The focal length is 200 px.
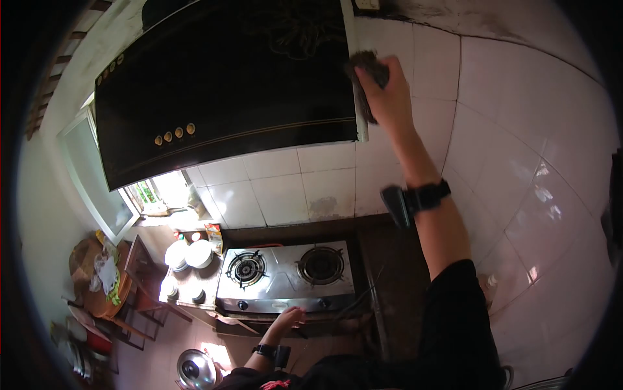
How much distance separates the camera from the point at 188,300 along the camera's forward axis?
83.2cm

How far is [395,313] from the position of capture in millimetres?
751

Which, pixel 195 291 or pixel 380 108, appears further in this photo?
pixel 195 291

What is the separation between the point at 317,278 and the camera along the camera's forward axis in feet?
3.021

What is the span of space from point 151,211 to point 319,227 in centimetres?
138.2

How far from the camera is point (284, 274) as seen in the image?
0.961 meters

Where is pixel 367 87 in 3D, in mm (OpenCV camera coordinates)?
(69, -166, 257)

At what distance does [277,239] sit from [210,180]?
1.833ft

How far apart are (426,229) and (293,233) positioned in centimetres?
97.6

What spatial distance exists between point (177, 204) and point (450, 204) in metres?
1.432

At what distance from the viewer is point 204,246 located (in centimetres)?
104.5

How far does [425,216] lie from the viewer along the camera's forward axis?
10.81 inches

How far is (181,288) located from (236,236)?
0.509 metres

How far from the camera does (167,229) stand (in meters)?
1.172

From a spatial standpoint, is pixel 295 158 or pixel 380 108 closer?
pixel 380 108

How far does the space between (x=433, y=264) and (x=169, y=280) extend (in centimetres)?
141.7

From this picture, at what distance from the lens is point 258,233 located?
3.859 ft

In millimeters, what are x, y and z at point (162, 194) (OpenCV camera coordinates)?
(-1127, -37, 1087)

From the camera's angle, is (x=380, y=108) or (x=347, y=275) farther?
(x=347, y=275)

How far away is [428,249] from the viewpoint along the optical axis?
0.283 metres

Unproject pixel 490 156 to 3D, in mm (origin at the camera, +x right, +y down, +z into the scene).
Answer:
(685, -174, 579)
